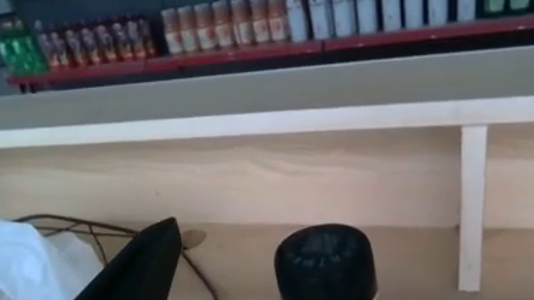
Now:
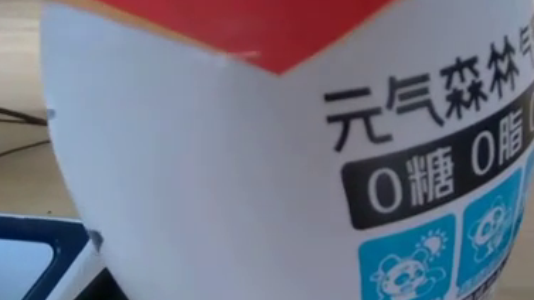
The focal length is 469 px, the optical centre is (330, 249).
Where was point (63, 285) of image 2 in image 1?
out of view
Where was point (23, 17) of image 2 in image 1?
[141, 161]
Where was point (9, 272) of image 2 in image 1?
out of view
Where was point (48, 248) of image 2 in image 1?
out of view
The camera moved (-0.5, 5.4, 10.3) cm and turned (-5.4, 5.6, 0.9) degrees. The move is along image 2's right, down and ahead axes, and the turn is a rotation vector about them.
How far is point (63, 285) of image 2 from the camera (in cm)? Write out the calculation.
Same point in image 1: out of view, so can't triangulate
Depth ≈ 16.7 cm
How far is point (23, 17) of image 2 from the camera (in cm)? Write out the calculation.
Same point in image 1: (141, 161)
Lens distortion: small
Without the rotation = (141, 161) rotated by (5.4, -5.6, -0.9) degrees = (78, 113)
Disparity in y = 113 - 17 = 96 px
Pixels from centre = 113 - 249 = -136 px
Depth = (focal length · move down - pixels from centre · move ahead) / disparity = (469 · 5.4 - (-136) · 10.3) / 96 = (2532.6 - (-1400.8)) / 96 = 3933.4 / 96 = 41.0 cm
